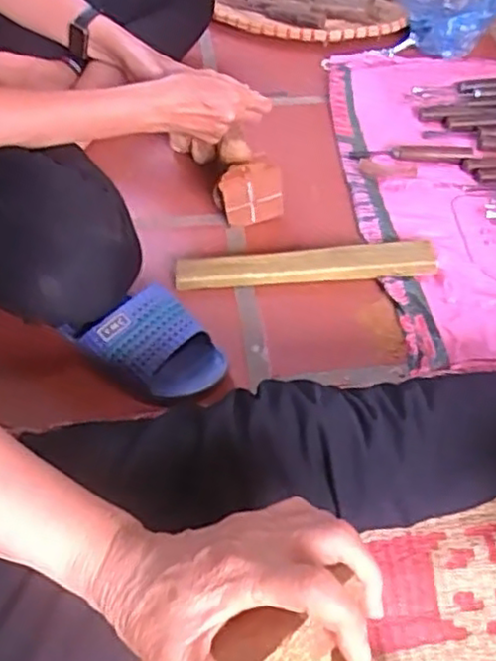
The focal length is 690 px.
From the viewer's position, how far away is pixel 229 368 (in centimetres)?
67.5

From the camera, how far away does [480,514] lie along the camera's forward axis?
0.559 metres

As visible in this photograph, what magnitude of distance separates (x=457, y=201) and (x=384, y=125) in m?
0.175

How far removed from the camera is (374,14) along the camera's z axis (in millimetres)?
1120

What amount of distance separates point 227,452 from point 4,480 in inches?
5.76

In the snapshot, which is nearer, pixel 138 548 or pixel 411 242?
pixel 138 548

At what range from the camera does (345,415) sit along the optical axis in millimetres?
493

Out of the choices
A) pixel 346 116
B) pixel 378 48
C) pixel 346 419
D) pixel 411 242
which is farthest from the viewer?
pixel 378 48

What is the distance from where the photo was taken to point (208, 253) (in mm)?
764

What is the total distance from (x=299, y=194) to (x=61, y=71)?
334 millimetres

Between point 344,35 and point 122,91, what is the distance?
0.518 meters

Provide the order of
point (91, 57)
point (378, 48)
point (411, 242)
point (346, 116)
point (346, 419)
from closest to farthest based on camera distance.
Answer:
point (346, 419)
point (411, 242)
point (91, 57)
point (346, 116)
point (378, 48)

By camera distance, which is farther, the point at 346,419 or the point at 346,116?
the point at 346,116

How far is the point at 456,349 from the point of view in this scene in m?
0.664

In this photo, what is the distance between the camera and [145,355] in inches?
24.93

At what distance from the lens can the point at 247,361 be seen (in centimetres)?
68.6

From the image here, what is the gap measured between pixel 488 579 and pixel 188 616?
28.6 centimetres

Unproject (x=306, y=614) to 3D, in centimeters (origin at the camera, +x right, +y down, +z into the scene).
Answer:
(2.8, 13.2, 32.8)

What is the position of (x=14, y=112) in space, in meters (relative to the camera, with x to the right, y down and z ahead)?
(-0.217, -0.204, 0.646)

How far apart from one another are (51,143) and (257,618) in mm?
508

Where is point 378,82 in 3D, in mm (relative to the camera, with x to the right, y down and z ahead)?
(195, -371, 990)

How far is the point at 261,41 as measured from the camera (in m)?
1.069

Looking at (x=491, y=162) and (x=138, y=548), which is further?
(x=491, y=162)
